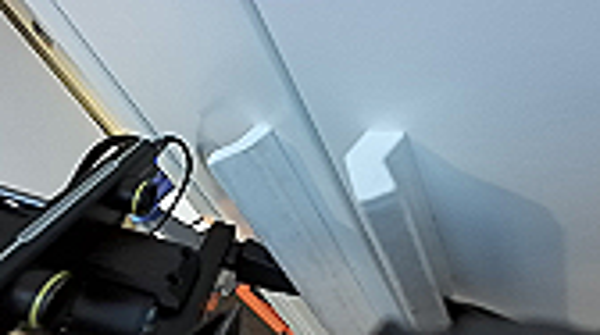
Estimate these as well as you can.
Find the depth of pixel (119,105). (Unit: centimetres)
Close to 36.3cm.
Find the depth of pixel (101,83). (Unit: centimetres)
Close to 34.7cm.
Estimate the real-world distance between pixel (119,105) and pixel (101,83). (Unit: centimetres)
My estimate is 2.8cm.
